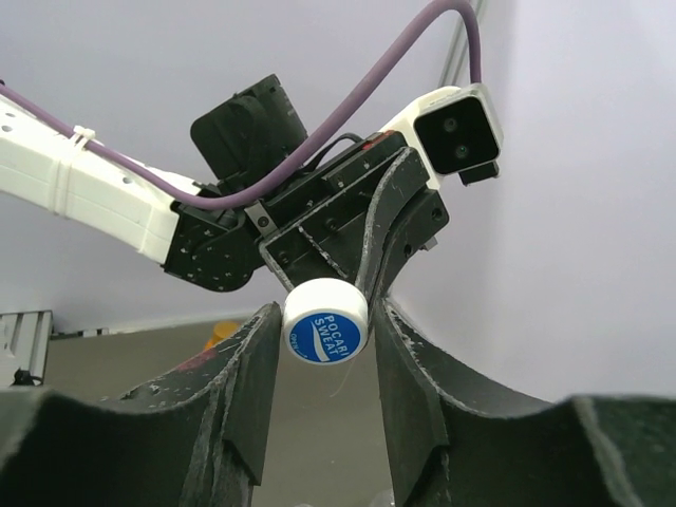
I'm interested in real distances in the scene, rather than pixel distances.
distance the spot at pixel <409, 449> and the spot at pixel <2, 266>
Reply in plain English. The estimated distance from the spot at pixel <2, 266> to the spot at pixel <409, 449> is 825 millimeters.
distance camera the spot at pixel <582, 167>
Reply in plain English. The spot at pixel <582, 167> lies at roughly 637 millimeters from the camera.
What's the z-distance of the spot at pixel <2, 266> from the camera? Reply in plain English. From the lens, the spot at pixel <2, 266> is about 678 millimeters away.
